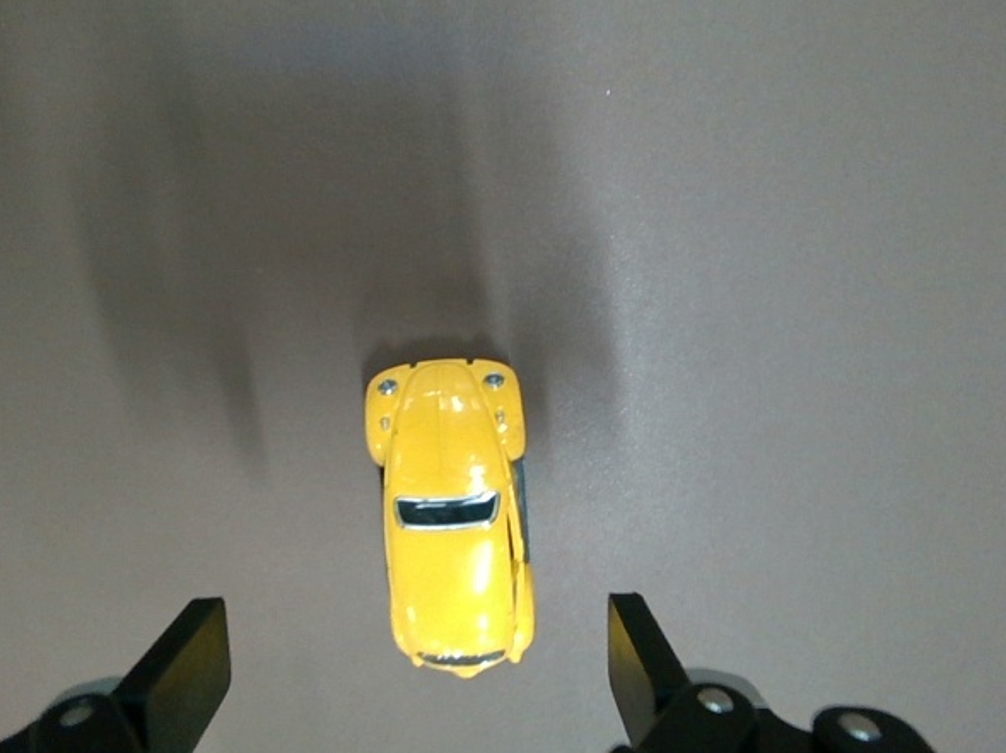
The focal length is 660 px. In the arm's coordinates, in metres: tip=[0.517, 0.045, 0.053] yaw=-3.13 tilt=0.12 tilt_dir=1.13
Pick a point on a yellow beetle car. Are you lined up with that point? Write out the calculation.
Yellow beetle car: at (450, 513)
Where the gripper would land: (424, 579)
Offset right in the image ≈ 0.007 m
Offset up in the image ≈ 0.019 m
Image right, in the arm's axes = (cos(yaw), sin(yaw)) = (cos(-3.13), sin(-3.13)) = (-1.000, -0.012)
Image up, in the arm's axes = (-sin(yaw), cos(yaw)) = (0.012, -1.000)
Move = offset right × image right + offset up × image up = 0.007 × (-1.000, -0.012) + 0.019 × (0.012, -1.000) = (-0.007, -0.019) m
Target = tip + move = (0.517, 0.045) + (-0.007, -0.019) = (0.510, 0.026) m
Length of the move = √((-0.007)² + (-0.019)²) = 0.02025 m
Lined up (within 0.02 m)? 0.02025 ≥ 0.02, so no
